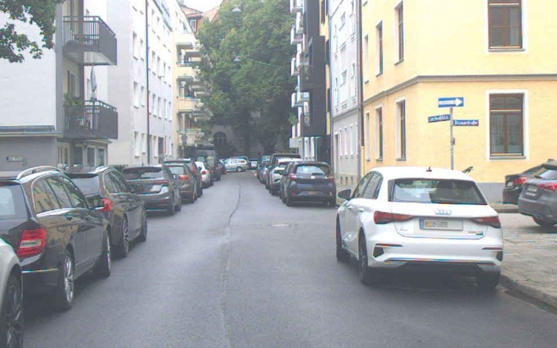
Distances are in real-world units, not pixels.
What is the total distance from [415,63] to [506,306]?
2077 cm

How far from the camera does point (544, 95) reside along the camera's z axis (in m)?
29.8

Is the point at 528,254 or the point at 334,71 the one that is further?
the point at 334,71

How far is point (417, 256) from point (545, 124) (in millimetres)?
20241

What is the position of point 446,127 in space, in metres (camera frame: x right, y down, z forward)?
(5.40, -1.43, 29.71)

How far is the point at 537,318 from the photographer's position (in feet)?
30.9

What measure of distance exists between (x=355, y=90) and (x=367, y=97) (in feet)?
10.4

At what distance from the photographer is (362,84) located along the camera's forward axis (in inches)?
1666

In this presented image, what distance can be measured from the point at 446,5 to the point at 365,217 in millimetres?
19193

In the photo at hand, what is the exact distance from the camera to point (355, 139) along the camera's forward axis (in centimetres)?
4545

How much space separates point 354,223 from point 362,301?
2735mm

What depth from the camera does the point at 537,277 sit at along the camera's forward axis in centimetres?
1166

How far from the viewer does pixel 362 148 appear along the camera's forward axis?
42400 mm

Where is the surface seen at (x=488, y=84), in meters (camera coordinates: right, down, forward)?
(6.79, -2.78, 29.78)

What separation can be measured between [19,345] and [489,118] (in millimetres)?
24887

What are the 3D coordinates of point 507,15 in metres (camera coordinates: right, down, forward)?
(8.68, -5.73, 34.94)

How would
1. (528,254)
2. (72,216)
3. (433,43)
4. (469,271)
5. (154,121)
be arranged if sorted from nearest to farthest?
(72,216), (469,271), (528,254), (433,43), (154,121)

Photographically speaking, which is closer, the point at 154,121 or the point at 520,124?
the point at 520,124

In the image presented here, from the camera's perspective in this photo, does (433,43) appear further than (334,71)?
No

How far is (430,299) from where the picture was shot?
10.6 metres

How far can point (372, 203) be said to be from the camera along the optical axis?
1188 centimetres

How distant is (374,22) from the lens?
3857 cm

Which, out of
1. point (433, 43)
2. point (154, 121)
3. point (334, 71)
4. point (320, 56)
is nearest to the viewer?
point (433, 43)
